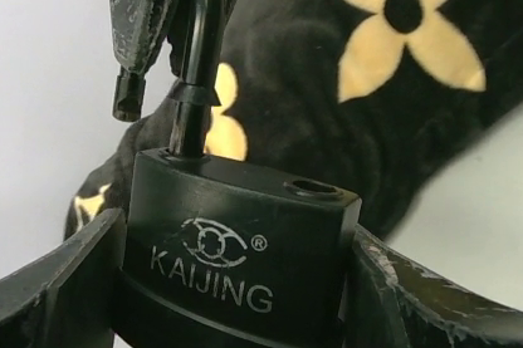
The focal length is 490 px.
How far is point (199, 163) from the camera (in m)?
0.12
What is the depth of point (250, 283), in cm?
10.6
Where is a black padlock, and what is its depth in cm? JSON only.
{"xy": [230, 288], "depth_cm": 10.8}
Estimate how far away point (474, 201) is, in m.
0.40
